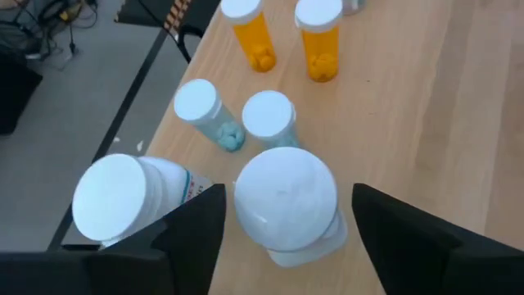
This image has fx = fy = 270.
Claim one: the white-capped bottle seen at column 286, row 206 sits left of the larger white bottle seen at column 124, row 197. Claim two: the white-capped bottle seen at column 286, row 206 sits right of the larger white bottle seen at column 124, row 197. Which claim is false, the second claim or the first claim? -> the first claim
A person stands across from the camera looking straight at it. To that person, is the white-capped bottle seen at column 286, row 206 on the left or right side of the larger white bottle seen at column 124, row 197? -> left
